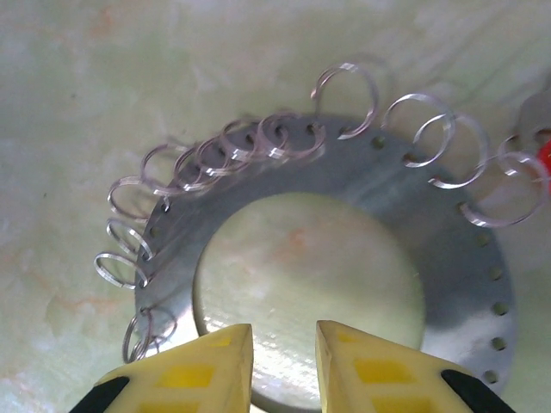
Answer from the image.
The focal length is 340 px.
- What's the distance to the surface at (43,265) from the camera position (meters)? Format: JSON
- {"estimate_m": 0.16}
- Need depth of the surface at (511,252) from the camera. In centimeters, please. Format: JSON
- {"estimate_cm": 11}
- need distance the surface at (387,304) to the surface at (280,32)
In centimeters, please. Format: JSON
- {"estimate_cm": 11}
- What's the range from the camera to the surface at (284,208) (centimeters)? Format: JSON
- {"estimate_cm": 13}
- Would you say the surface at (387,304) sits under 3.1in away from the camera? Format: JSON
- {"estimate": false}
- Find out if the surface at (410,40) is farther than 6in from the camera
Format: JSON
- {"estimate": false}
